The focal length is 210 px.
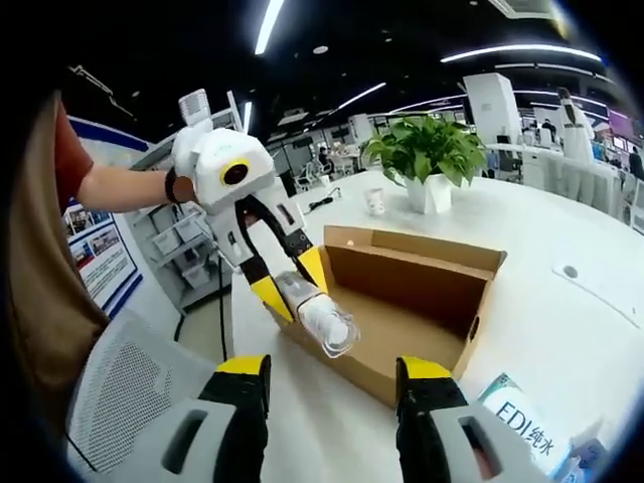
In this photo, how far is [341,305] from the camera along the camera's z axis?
0.37 metres

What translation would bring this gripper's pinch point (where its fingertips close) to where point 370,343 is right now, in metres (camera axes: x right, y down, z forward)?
(0.042, 0.063, 0.151)

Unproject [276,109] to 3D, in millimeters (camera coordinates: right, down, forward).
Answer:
(-1364, -3653, 4072)

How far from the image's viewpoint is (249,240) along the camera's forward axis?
0.652 ft

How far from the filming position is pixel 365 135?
18.322 ft

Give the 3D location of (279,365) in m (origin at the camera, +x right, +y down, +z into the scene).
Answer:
(-0.081, 0.162, 0.288)

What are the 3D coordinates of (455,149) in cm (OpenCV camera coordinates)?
(33.8, -30.3, 45.5)

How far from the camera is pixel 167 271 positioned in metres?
1.92

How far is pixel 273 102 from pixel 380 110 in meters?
3.23

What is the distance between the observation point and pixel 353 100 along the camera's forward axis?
4604mm

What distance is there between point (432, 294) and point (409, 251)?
0.18 metres

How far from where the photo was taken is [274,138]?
5309 mm

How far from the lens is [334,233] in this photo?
1.367 feet

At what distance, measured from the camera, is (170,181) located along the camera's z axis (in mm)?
210

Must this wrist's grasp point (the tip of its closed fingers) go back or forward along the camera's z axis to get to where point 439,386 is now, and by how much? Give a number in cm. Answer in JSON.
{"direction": "back", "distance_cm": 6.6}

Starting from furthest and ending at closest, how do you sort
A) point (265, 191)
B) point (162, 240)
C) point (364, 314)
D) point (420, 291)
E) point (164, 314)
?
point (162, 240)
point (164, 314)
point (364, 314)
point (420, 291)
point (265, 191)

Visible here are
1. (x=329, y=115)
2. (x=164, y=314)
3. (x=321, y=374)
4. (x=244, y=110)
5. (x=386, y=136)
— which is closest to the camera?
(x=321, y=374)

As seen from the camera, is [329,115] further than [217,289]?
Yes

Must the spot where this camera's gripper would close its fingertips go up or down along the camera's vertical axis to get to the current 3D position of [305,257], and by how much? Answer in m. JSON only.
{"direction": "up", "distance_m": 0.058}

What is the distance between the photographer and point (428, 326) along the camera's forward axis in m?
0.27

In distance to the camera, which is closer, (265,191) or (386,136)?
(265,191)

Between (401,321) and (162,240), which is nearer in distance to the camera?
(401,321)

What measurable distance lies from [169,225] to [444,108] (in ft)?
22.82

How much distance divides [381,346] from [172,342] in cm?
30.7

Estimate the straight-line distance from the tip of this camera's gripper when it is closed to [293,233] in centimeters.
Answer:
11.7

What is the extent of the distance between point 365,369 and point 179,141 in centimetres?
25.9

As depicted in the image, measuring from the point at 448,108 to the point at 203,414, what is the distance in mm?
6867
